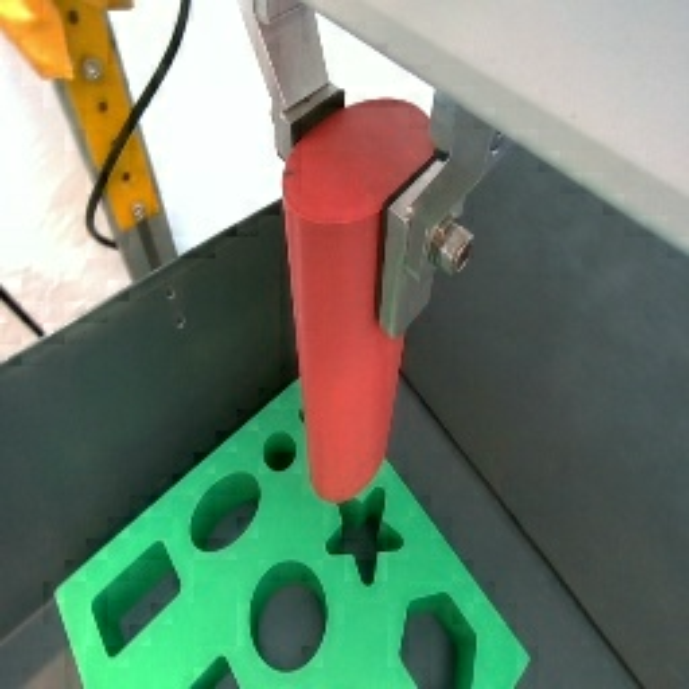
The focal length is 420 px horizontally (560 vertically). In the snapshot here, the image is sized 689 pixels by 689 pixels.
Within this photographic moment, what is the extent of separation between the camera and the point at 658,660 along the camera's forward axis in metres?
0.305

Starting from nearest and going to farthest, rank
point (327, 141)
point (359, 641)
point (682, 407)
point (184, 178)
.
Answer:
point (327, 141) < point (359, 641) < point (682, 407) < point (184, 178)

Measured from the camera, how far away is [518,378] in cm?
36.6

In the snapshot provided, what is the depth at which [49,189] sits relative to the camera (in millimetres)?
323

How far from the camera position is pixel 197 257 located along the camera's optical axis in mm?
304

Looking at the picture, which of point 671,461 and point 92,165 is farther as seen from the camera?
point 671,461

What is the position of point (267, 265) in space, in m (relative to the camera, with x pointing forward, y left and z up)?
(0.342, 0.056, 0.049)

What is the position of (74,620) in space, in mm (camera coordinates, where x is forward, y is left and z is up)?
(275, 174, -137)

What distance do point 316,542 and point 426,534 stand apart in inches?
3.23

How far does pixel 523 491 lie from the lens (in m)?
0.361

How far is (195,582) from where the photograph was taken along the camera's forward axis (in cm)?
28.9

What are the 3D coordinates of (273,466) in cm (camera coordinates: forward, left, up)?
(36.4, 5.5, -8.0)

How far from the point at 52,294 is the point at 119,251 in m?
0.068

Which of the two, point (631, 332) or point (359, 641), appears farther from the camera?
point (631, 332)

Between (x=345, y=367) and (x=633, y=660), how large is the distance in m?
0.316

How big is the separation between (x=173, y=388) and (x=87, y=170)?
13.4 cm

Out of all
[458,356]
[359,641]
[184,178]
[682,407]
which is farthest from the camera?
[184,178]

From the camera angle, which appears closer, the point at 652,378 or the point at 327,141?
the point at 327,141

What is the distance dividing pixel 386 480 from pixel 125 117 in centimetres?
26.6

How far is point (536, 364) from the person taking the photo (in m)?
0.356

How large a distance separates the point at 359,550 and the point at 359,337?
0.232 meters

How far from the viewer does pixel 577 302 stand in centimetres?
34.0

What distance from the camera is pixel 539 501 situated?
1.158 feet
